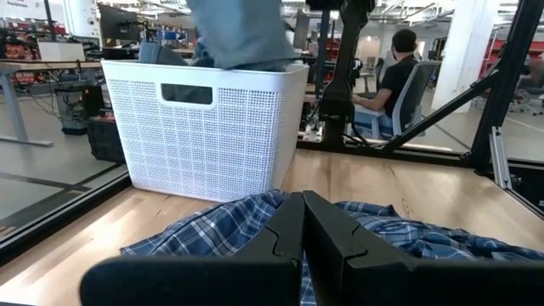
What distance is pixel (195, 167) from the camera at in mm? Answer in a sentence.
Pixel (195, 167) is at a depth of 416 millimetres.
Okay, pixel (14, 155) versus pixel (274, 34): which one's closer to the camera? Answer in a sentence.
For pixel (14, 155) versus pixel (274, 34), closer to the camera is pixel (274, 34).
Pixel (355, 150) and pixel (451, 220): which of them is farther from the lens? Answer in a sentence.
Measured from the camera, the farther of pixel (355, 150) and pixel (451, 220) is pixel (355, 150).
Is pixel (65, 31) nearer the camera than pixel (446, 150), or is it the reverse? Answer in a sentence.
The nearer to the camera, of pixel (65, 31) and pixel (446, 150), is pixel (446, 150).
